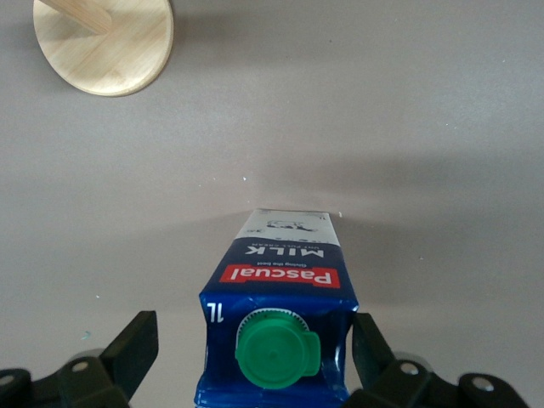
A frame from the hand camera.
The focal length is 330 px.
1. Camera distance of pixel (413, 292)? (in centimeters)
approximately 34.4 cm
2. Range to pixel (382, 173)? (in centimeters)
approximately 32.2 cm
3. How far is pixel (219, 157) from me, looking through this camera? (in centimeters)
approximately 32.5 cm
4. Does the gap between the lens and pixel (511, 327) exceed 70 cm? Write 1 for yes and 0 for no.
0
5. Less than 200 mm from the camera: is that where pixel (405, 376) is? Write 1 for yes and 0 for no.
1
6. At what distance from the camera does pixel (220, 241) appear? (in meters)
approximately 0.342 m
